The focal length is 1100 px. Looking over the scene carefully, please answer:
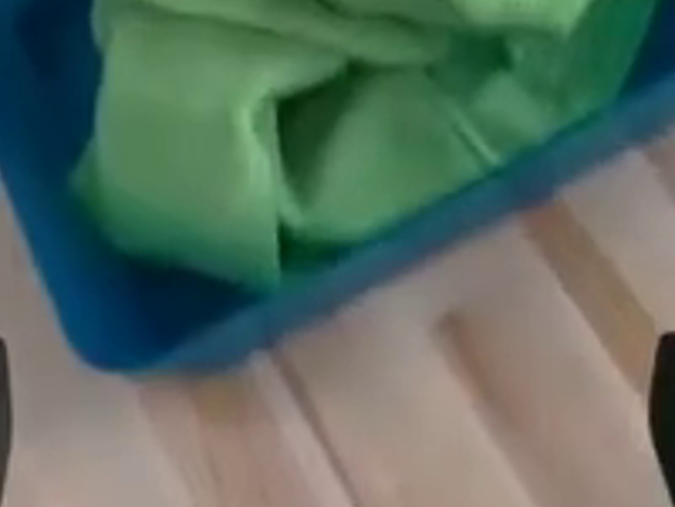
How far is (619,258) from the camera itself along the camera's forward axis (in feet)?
1.156

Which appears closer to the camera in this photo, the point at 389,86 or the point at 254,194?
the point at 254,194

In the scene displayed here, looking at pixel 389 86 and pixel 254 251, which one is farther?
pixel 389 86

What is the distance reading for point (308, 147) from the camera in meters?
0.339

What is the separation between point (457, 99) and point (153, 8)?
0.323 feet

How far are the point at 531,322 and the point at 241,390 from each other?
9.4cm

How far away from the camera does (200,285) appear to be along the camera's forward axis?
0.357 meters

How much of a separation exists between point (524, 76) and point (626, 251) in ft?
0.207

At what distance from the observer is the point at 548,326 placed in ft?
1.147

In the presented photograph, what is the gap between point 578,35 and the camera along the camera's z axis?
349 mm

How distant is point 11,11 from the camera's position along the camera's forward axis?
0.389 metres

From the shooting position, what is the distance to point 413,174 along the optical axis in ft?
1.112

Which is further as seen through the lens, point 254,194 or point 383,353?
point 383,353

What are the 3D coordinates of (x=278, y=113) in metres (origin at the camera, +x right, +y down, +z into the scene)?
(-0.019, -0.044, 0.340)

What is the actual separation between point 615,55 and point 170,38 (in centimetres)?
14.3

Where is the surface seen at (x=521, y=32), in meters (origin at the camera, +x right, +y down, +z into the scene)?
(0.050, -0.062, 0.310)

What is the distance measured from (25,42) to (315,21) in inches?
5.05

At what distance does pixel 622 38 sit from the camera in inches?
13.97

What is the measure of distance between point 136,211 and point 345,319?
0.255 ft

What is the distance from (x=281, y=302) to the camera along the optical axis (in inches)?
11.80

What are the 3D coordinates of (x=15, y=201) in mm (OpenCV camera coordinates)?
(-93, -15, 310)
